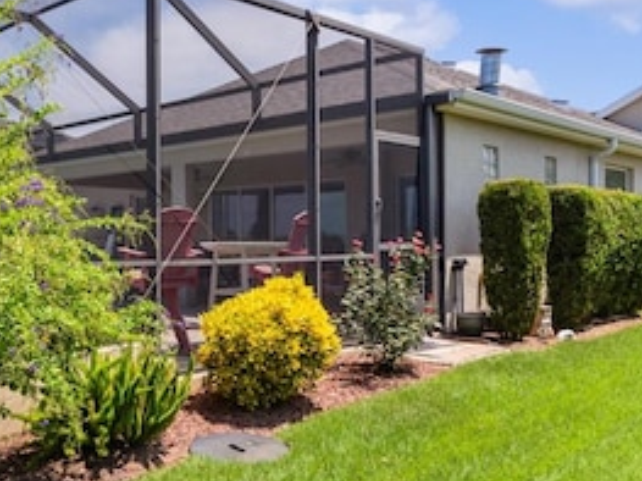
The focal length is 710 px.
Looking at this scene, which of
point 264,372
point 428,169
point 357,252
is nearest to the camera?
point 264,372

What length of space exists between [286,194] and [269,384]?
22.9 feet

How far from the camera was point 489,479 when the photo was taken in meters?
4.48

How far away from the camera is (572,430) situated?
18.2ft

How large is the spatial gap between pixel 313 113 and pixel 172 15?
211cm

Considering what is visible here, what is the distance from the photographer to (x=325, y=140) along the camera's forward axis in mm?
10560

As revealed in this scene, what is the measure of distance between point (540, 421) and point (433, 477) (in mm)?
1589

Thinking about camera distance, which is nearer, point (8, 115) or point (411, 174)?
point (8, 115)

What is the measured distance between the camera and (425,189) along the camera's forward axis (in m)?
9.83

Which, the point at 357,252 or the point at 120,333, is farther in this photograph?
the point at 357,252

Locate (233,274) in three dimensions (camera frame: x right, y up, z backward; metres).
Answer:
(-1.14, -0.42, -8.78)

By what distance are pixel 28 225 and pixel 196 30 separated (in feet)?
14.2

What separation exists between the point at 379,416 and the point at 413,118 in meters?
5.28

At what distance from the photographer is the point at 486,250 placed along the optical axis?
9.21 meters

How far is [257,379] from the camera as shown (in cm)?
575

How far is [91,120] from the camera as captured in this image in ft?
24.4

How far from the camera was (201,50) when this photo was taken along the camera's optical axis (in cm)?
756

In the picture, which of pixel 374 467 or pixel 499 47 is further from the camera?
pixel 499 47

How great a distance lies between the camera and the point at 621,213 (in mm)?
11037

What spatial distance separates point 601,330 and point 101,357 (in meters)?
7.57

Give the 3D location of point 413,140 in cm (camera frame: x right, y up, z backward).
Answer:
(114, 131, -968)

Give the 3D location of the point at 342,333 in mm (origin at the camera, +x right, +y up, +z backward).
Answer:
(192, -1050, -8194)

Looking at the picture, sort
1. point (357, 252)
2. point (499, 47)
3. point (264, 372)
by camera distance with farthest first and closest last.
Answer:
point (499, 47) → point (357, 252) → point (264, 372)
